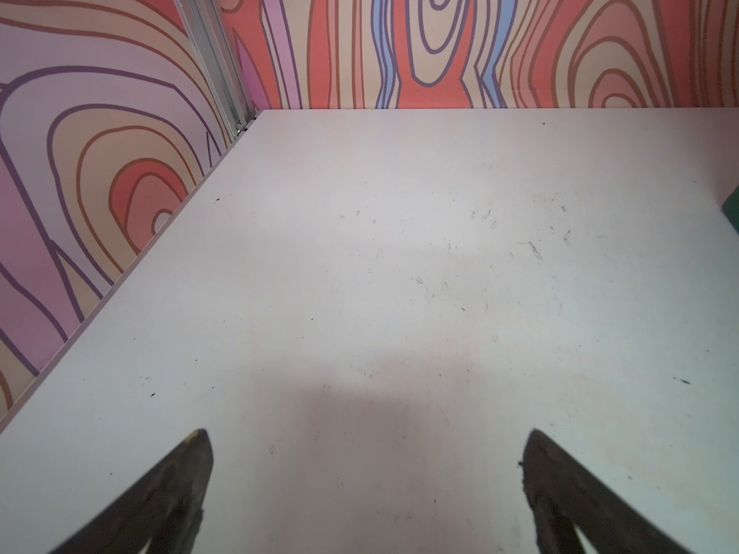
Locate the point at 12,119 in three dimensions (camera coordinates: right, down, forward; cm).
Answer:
(-26.0, -10.7, 21.7)

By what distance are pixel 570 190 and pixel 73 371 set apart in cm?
38.0

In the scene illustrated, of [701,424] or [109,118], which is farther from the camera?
[109,118]

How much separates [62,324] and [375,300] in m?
0.278

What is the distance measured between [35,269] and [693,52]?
63.8cm

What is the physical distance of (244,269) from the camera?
23.6 cm

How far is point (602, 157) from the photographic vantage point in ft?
0.929

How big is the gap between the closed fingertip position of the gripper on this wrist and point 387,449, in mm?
67

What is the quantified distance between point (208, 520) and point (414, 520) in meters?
0.093

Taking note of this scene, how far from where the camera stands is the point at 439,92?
0.390 meters

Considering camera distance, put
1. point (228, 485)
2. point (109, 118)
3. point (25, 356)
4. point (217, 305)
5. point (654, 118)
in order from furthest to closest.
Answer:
point (654, 118), point (109, 118), point (25, 356), point (217, 305), point (228, 485)

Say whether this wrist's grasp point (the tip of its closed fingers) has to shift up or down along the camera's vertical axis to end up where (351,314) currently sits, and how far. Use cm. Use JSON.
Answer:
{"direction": "up", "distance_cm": 2.6}

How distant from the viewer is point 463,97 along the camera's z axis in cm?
38.8

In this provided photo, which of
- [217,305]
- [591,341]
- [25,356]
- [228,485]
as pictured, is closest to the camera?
[228,485]

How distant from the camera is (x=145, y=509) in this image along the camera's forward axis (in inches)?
2.62

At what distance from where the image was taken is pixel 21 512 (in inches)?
5.86

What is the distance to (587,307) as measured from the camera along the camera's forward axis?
19.4 centimetres

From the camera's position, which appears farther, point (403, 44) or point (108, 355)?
point (403, 44)

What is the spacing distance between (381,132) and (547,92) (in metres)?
0.204

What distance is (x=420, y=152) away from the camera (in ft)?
1.031

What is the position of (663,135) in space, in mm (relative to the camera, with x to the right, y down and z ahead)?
(275, -125, 296)

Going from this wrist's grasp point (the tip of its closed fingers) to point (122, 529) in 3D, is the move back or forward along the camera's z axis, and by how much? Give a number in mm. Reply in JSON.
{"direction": "back", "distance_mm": 35}

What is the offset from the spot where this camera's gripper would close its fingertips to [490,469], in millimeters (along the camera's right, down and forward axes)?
(58, 35, 51)

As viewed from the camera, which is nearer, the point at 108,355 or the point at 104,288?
the point at 108,355

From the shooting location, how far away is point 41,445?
0.167 metres

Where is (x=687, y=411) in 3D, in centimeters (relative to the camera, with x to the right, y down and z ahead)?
(15.4, 6.1, 15.6)

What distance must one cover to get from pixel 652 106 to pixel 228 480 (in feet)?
1.711
